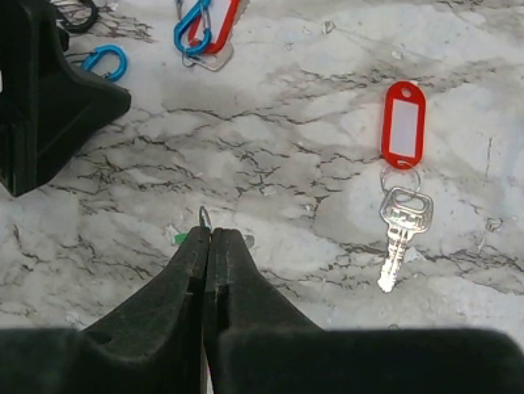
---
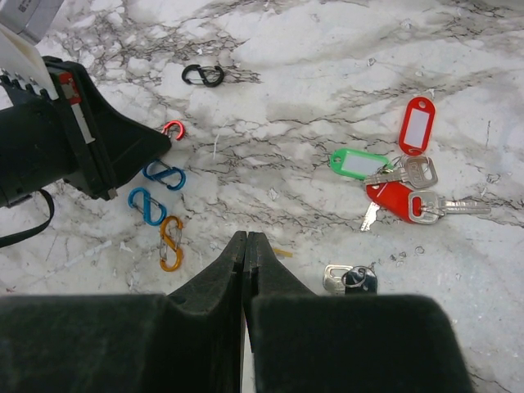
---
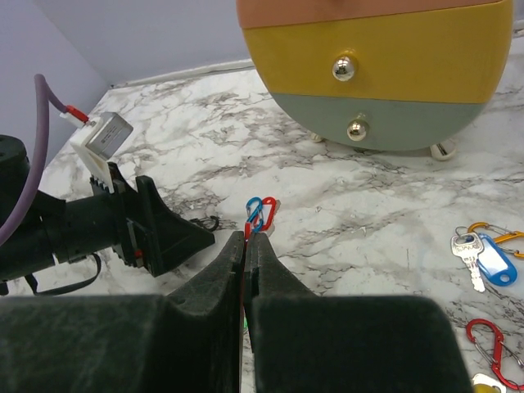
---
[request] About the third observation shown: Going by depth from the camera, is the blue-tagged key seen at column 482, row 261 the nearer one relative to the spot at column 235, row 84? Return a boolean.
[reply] true
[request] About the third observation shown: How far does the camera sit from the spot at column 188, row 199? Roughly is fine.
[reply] 0.47 m
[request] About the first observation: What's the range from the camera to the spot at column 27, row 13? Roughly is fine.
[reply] 0.17 m
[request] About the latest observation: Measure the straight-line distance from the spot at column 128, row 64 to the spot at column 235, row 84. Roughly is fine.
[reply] 0.36 m
